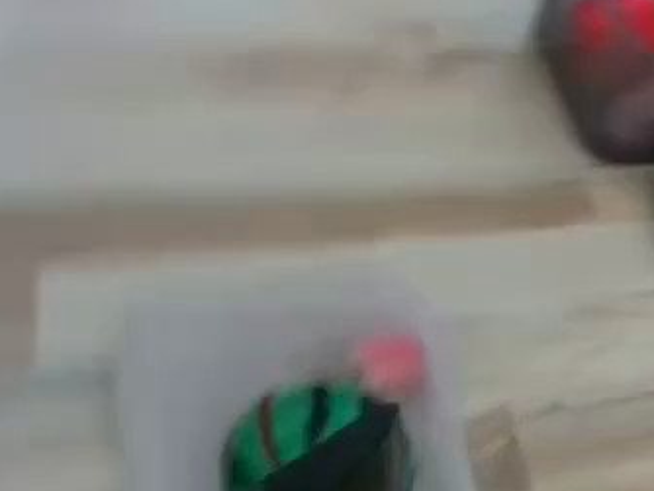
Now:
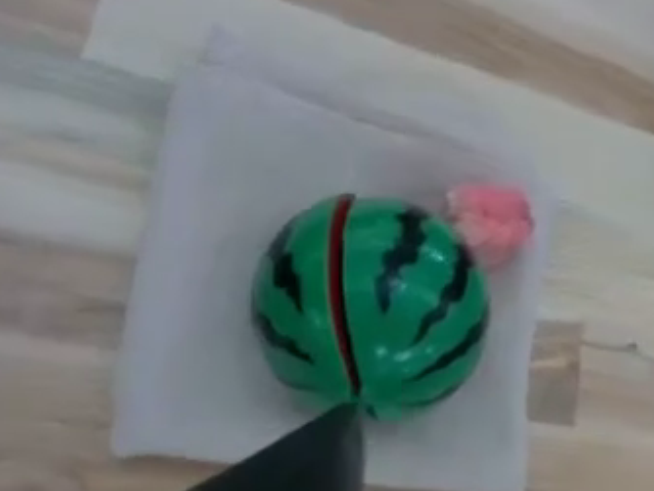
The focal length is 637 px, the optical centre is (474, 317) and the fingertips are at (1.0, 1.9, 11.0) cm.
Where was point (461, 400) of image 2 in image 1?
out of view
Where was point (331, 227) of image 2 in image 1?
[260, 432]
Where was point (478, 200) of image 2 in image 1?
[373, 350]
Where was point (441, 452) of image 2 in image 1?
out of view
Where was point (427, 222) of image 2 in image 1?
[328, 389]
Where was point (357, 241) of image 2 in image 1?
[282, 431]
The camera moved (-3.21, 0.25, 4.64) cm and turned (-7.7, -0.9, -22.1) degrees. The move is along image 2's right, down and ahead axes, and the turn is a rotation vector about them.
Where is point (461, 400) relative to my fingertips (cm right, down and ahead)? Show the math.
Same point in image 1: out of view, so can't triangulate
Depth ≈ 20.2 cm
Right of the camera = (x - centre x) × depth / focal length = (461 - 474) × 20.2 / 637 = -0.4 cm
Down from the camera = (y - centre y) × depth / focal length = (400 - 317) × 20.2 / 637 = 2.6 cm
From the fingertips = (right, down, depth) - fingertips = (-0.4, 2.6, 20.2) - (1.0, 1.9, 11.0) = (-1.4, 0.7, 9.2) cm
Between the fingers? no
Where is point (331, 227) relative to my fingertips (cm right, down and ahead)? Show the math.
Same point in image 1: (260, 432)
Lens distortion: small
With the camera's turn undone = (260, 432) rotated by (7.7, 0.9, 22.1) degrees = (261, 261)
Shift in x = 261 - 331 = -70 px
Pixels from centre = 261 - 474 = -213 px
Depth = (focal length × move right - pixels from centre × move ahead) / shift = (637 × (-3.21) - (-213) × 4.64) / (-70) = (-2044.77 - (-988.32)) / (-70) = -1056.45 / (-70) = 15.1 cm
Right of the camera = (x - centre x) × depth / focal length = (331 - 474) × 15.1 / 637 = -3.4 cm
Down from the camera = (y - centre y) × depth / focal length = (227 - 317) × 15.1 / 637 = -2.1 cm
From the fingertips = (right, down, depth) - fingertips = (-3.4, -2.1, 15.1) - (1.0, 1.9, 11.0) = (-4.4, -4.0, 4.1) cm
Between the fingers? no
